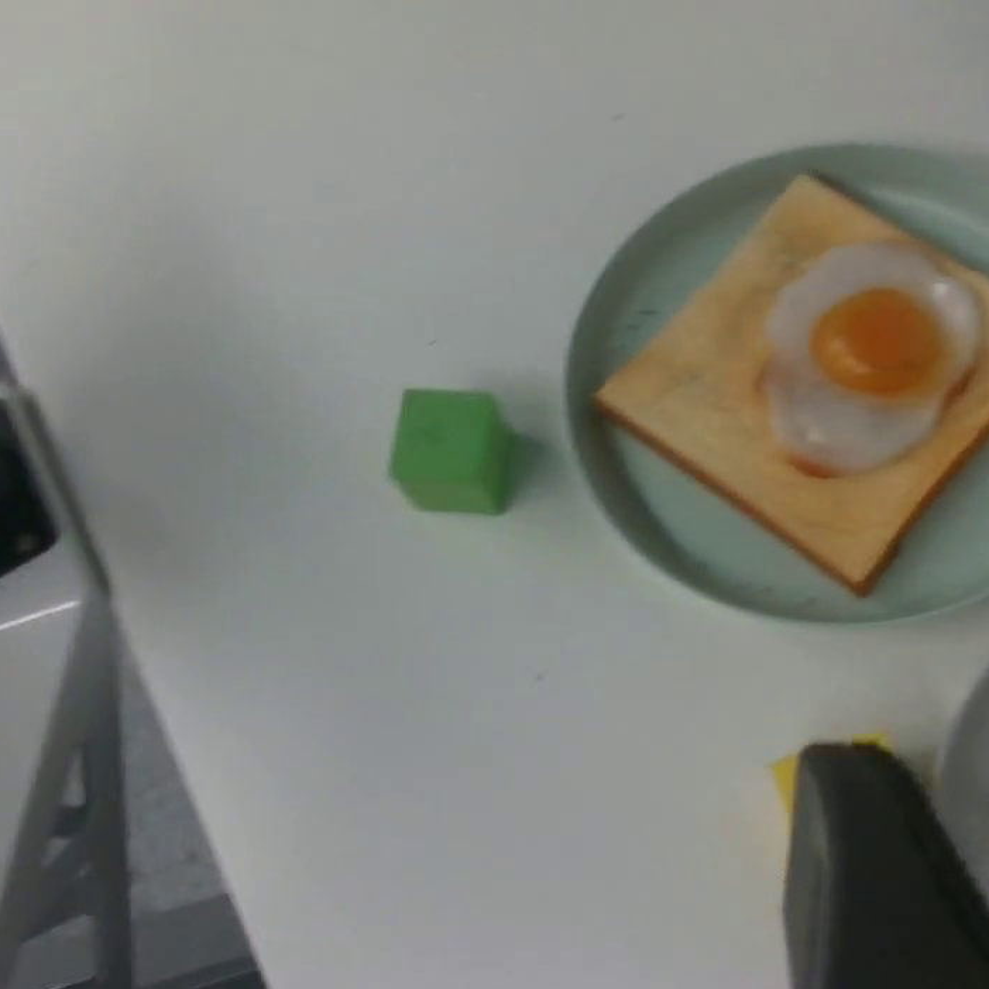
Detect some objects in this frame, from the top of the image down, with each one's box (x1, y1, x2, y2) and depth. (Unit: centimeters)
fried egg: [762, 241, 981, 475], 43.0 cm
green cube: [389, 389, 515, 515], 45.1 cm

